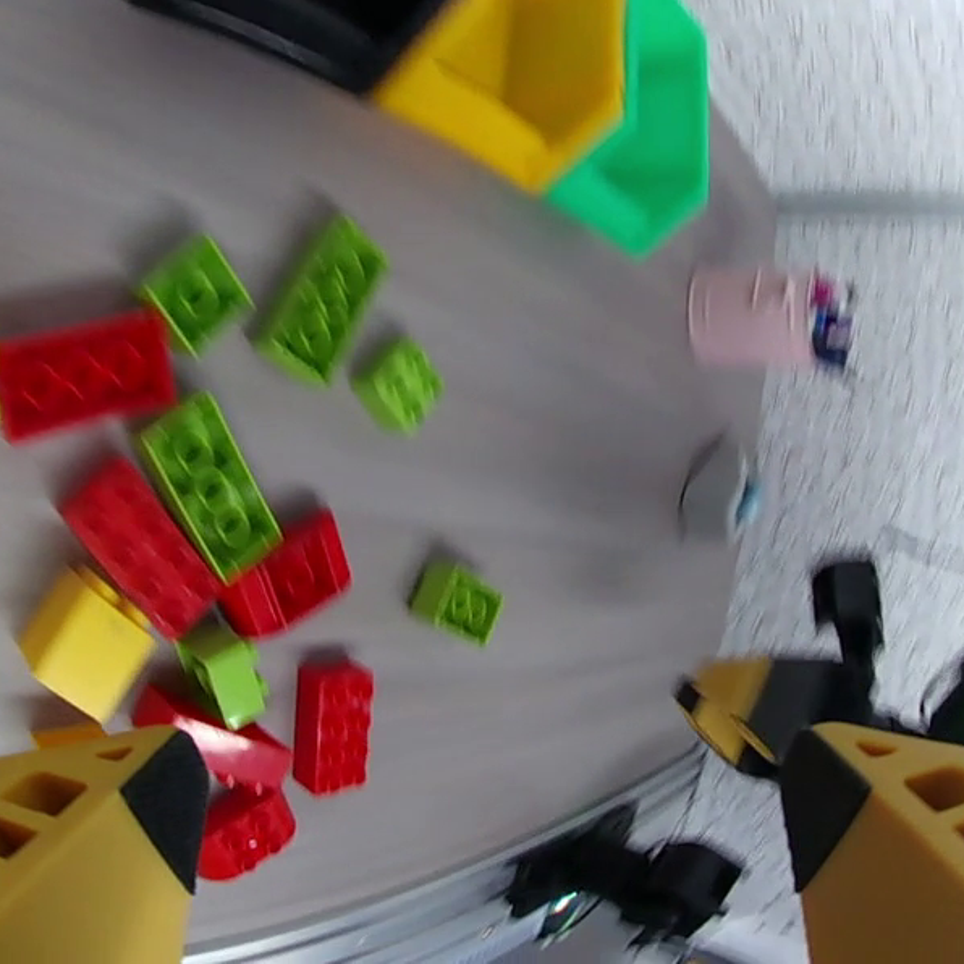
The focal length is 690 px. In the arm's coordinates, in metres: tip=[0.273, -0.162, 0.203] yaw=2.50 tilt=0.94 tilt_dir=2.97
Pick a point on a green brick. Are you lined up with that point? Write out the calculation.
Green brick: pixel (193, 456)
Spot straight below the gripper: (66, 552)
Offset right in the image ≈ 0.048 m
Offset up in the image ≈ 0.032 m
Image right, in the arm's axes = (cos(yaw), sin(yaw)) = (cos(2.50), sin(2.50)) = (-0.801, 0.598)
Image up, in the arm's axes = (-sin(yaw), cos(yaw)) = (-0.598, -0.801)
Move = offset right * image right + offset up * image up = 0.048 * (-0.801, 0.598) + 0.032 * (-0.598, -0.801) = (-0.058, 0.003) m
New position = tip + move = (0.273, -0.162) + (-0.058, 0.003) = (0.215, -0.159) m
Distance to move = sqrt((-0.058)^2 + 0.003^2) = 0.058 m
Lined up (within 0.02 m)? 0.058 >= 0.02, so no
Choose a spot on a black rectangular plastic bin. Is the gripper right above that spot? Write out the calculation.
Black rectangular plastic bin: pixel (345, 29)
Spot straight below the gripper: (66, 552)
Offset right in the image ≈ 0.087 m
Offset up in the image ≈ 0.201 m
Image right, in the arm's axes = (cos(yaw), sin(yaw)) = (cos(2.50), sin(2.50)) = (-0.801, 0.598)
Image up, in the arm's axes = (-sin(yaw), cos(yaw)) = (-0.598, -0.801)
Move = offset right * image right + offset up * image up = 0.087 * (-0.801, 0.598) + 0.201 * (-0.598, -0.801) = (-0.190, -0.109) m
New position = tip + move = (0.273, -0.162) + (-0.190, -0.109) = (0.083, -0.271) m
Distance to move = sqrt((-0.190)^2 + (-0.109)^2) = 0.219 m
Lined up (within 0.02 m)? 0.219 >= 0.02, so no
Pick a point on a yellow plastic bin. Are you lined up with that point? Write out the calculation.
Yellow plastic bin: pixel (511, 78)
Spot straight below the gripper: (66, 552)
Offset right in the image ≈ 0.238 m
Offset up in the image ≈ 0.241 m
Image right, in the arm's axes = (cos(yaw), sin(yaw)) = (cos(2.50), sin(2.50)) = (-0.801, 0.598)
Image up, in the arm's axes = (-sin(yaw), cos(yaw)) = (-0.598, -0.801)
Move = offset right * image right + offset up * image up = 0.238 * (-0.801, 0.598) + 0.241 * (-0.598, -0.801) = (-0.335, -0.051) m
New position = tip + move = (0.273, -0.162) + (-0.335, -0.051) = (-0.062, -0.213) m
Distance to move = sqrt((-0.335)^2 + (-0.051)^2) = 0.339 m
Lined up (within 0.02 m)? 0.339 >= 0.02, so no
